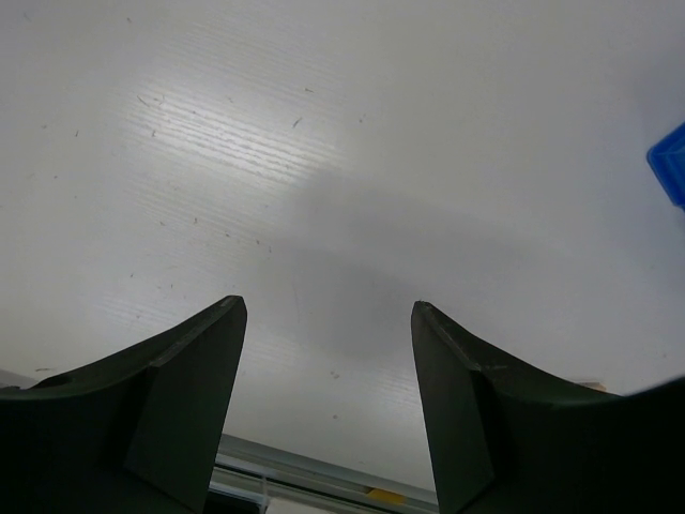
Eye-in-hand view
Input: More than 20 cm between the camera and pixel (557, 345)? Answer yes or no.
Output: Yes
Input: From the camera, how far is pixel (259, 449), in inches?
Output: 15 in
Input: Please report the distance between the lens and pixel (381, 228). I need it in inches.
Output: 14 in
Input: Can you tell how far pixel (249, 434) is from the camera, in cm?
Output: 37 cm
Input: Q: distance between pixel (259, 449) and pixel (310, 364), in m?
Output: 0.09 m
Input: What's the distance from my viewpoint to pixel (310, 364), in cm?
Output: 36 cm
